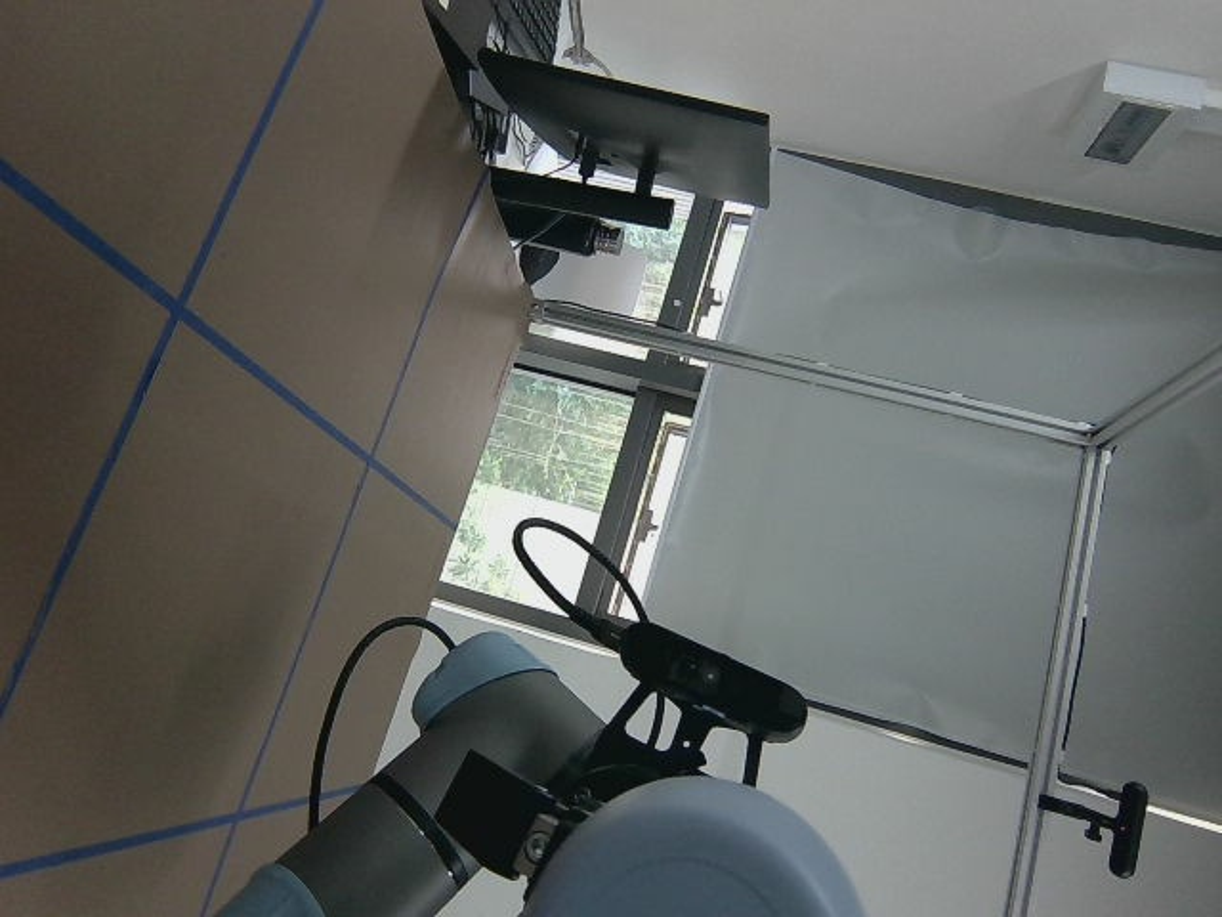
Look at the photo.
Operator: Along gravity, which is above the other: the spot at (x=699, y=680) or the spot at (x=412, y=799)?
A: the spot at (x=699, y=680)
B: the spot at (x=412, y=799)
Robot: A
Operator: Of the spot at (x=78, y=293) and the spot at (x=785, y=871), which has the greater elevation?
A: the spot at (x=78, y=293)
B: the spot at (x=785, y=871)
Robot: B
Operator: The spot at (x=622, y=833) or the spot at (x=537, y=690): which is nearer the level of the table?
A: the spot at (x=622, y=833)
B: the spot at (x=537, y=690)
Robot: B
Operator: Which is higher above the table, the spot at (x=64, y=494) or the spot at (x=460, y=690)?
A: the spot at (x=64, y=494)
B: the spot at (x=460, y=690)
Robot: B
